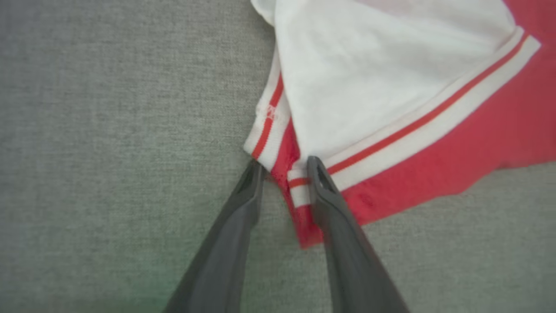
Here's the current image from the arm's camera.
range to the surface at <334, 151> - 102 millimeters
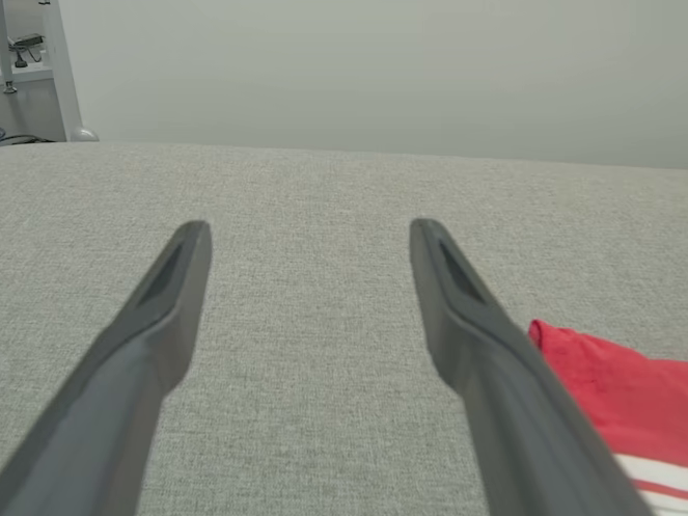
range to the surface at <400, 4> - 595 millimeters
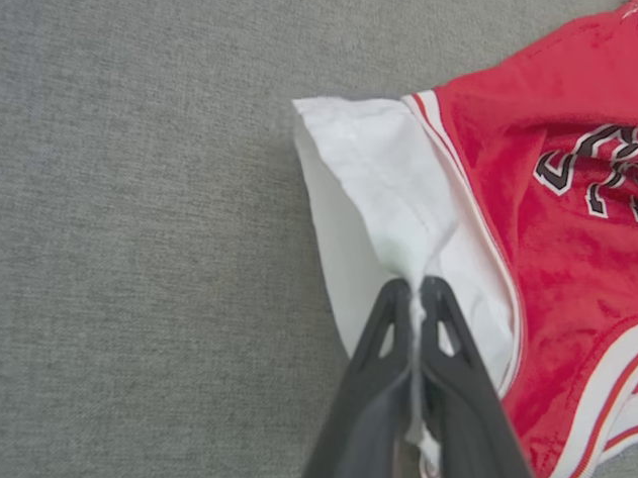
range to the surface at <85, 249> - 166 millimeters
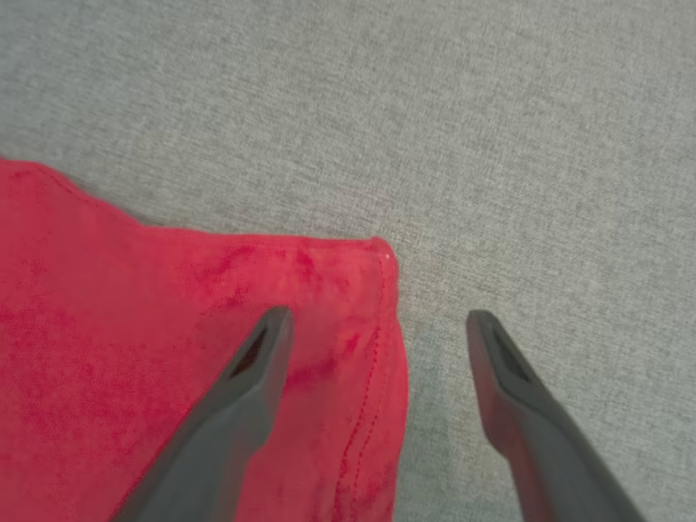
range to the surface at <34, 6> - 149 millimeters
